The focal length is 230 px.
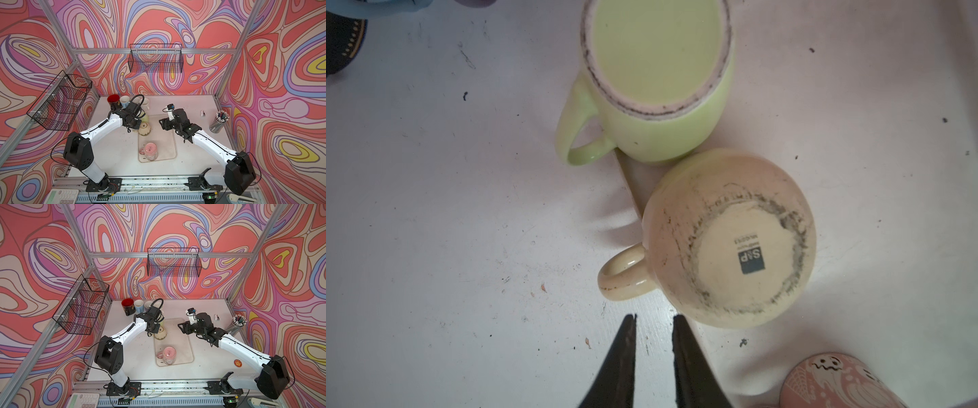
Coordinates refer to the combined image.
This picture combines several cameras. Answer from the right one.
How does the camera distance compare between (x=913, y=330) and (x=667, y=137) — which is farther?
(x=913, y=330)

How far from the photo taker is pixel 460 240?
210mm

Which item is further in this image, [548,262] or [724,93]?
[548,262]

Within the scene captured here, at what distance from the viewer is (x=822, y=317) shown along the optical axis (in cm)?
19.9

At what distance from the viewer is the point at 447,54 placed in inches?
7.65

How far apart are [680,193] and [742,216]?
1.21 inches

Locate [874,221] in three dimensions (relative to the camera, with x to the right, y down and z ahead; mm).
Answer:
(182, 17, 188)

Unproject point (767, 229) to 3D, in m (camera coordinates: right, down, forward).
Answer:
(0.052, 0.012, 0.105)

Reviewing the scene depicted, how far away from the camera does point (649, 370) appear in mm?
215

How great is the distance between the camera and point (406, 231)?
0.697ft

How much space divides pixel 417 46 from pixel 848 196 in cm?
38.3

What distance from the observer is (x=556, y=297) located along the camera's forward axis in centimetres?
21.2

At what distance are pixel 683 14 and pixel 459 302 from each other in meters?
0.28

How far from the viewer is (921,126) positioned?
179 mm

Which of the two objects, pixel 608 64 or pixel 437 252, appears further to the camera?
pixel 437 252

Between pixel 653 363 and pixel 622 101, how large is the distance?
0.22 m

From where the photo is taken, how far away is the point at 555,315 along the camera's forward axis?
0.21 m
